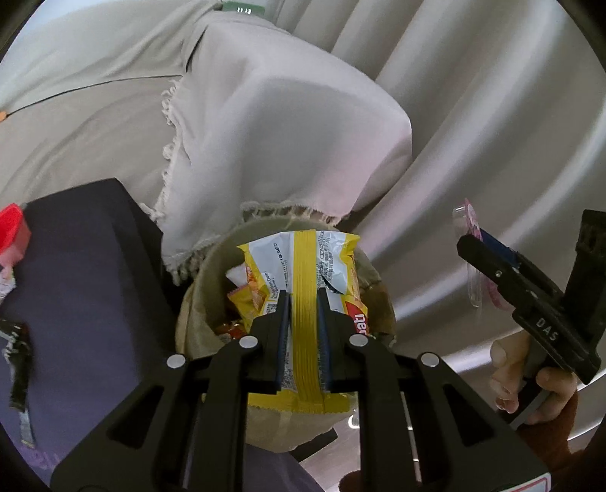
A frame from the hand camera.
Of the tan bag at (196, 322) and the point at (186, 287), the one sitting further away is the point at (186, 287).
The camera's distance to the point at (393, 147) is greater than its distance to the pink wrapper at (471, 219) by 18.6 centimeters.
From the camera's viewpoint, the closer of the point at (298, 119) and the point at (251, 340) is the point at (251, 340).
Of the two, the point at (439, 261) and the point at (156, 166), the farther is the point at (439, 261).
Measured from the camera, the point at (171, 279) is 27.1 centimeters away.
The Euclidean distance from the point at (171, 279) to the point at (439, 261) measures 43.7 centimeters.
